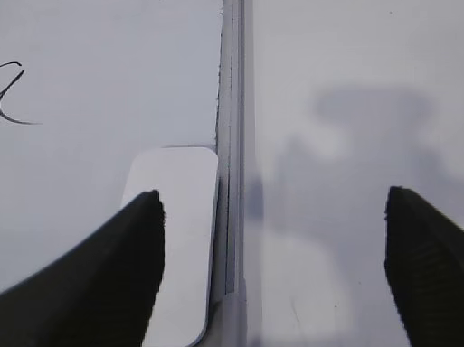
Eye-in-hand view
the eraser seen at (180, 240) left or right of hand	left
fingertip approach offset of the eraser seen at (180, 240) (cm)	12.1
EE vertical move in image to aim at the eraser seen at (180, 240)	down
